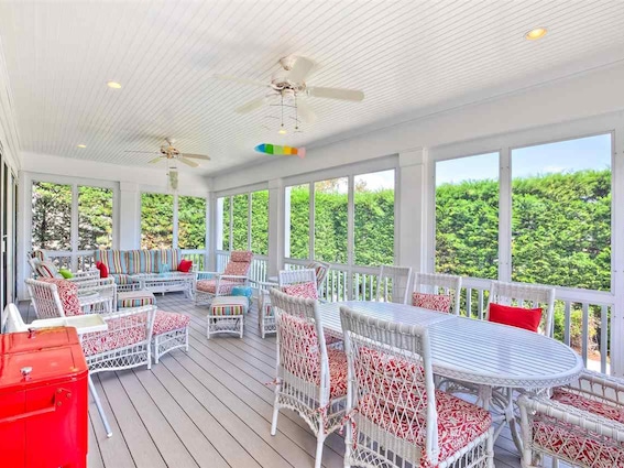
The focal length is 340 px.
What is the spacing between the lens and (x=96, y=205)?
792 centimetres

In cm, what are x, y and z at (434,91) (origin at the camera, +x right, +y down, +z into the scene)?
(133, -154, 372)

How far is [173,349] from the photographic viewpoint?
410 centimetres

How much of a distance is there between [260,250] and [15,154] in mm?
4715

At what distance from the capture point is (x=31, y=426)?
3.91 feet

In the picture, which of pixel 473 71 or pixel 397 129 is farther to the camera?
pixel 397 129

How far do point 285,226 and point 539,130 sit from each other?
4532mm

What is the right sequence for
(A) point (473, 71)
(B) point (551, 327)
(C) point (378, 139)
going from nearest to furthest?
(B) point (551, 327) → (A) point (473, 71) → (C) point (378, 139)

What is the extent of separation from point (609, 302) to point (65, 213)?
927 cm

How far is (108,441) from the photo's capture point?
237 centimetres

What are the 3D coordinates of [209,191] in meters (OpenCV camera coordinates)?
(-2.85, -1.20, 9.58)

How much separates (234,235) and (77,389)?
303 inches

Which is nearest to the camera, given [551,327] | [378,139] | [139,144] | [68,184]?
[551,327]

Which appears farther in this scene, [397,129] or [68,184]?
[68,184]

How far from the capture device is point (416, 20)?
2.46 meters

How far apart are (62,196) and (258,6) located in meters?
7.28

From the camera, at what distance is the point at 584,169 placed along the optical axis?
10.7 feet

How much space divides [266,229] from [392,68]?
4841 mm

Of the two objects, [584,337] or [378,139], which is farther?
[378,139]

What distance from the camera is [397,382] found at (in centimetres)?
164

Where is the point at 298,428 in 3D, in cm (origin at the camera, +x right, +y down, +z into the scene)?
(-10, 145, 255)

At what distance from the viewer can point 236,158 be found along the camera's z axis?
23.5 feet

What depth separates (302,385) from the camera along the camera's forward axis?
2.23 meters
